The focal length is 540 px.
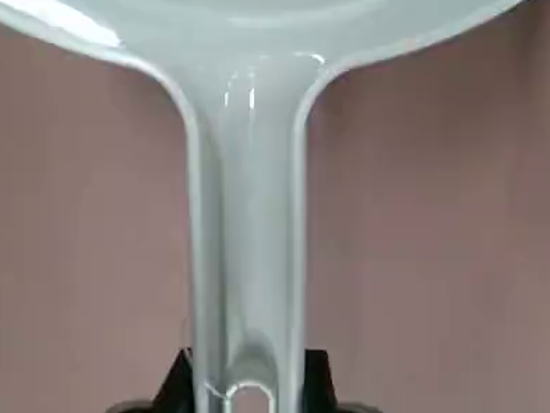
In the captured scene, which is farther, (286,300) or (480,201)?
(480,201)

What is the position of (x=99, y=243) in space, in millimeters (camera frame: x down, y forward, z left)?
(22, 317, 102)

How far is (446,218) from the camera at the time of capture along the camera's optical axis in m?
0.31

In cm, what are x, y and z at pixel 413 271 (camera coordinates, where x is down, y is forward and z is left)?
(3.9, 32.1, -8.3)

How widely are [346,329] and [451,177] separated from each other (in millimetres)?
112

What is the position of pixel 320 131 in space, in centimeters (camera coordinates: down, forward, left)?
(-4.1, 29.4, -2.5)

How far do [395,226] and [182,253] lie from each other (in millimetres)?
125

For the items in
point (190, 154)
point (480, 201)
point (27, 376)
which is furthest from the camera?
point (27, 376)

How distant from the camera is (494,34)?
0.27 m

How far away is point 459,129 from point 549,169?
0.188ft

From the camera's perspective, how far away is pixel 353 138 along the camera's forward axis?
0.29 m

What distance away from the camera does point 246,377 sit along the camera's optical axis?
0.14 metres

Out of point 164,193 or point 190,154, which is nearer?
point 190,154

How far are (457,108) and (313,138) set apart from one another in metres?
0.08

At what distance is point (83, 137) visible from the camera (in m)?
0.30

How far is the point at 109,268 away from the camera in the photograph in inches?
12.70

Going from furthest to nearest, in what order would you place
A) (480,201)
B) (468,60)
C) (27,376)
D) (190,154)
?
(27,376) > (480,201) > (468,60) > (190,154)

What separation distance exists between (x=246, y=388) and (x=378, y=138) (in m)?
0.18

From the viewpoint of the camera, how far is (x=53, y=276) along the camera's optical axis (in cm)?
32.5

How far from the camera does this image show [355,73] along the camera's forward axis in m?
0.28

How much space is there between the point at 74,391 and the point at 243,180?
0.27 metres

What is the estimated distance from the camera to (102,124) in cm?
29.3

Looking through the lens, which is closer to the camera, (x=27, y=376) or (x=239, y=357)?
(x=239, y=357)
